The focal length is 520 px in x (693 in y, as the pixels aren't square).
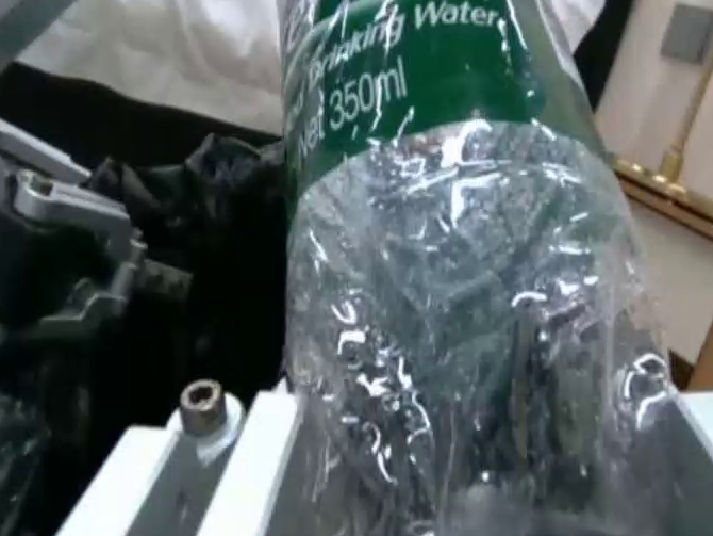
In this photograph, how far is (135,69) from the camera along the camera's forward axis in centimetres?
59.0

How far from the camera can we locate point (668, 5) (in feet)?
3.82

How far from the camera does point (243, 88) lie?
2.204 ft

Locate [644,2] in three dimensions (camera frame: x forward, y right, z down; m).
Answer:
(1.211, 0.706, -0.488)

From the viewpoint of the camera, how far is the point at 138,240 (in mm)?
220

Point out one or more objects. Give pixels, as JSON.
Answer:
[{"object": "clear plastic bottle", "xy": [442, 204]}]

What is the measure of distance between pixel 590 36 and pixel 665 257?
0.58 meters

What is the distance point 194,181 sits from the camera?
0.24m

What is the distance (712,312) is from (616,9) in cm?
70.8

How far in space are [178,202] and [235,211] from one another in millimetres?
24

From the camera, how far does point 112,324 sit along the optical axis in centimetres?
21.1

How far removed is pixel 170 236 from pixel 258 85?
0.48m

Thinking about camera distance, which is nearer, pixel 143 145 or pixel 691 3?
pixel 143 145

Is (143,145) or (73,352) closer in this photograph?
(73,352)

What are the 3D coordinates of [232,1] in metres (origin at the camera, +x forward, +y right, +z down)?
(0.624, -0.144, -0.235)

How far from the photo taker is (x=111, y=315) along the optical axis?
0.672ft

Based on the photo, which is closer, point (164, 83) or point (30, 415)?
point (30, 415)

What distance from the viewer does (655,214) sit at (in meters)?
0.83
